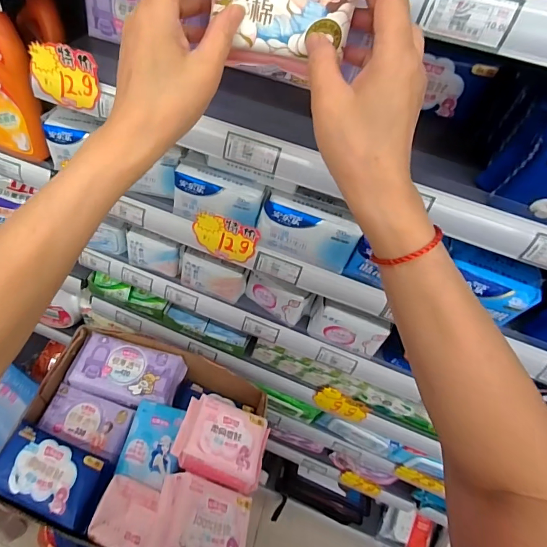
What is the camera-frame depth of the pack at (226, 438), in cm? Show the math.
Edge pixels: (176, 435), (261, 469)
Physical size parallel to the image plane ~ 13.1 cm
Apparent size = sqrt((261 - 176)**2 + (469 - 435)**2) = 92 px
Focal length ~ 390 px
Depth = focal length * physical size / apparent size = 390 * 13.1 / 92 = 55.5 cm
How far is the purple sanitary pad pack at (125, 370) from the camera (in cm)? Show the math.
Edge pixels: (73, 359), (177, 388)
Physical size parallel to the image plane ~ 19.4 cm
Apparent size = sqrt((177 - 73)**2 + (388 - 359)**2) = 108 px
Depth = focal length * physical size / apparent size = 390 * 19.4 / 108 = 70.1 cm
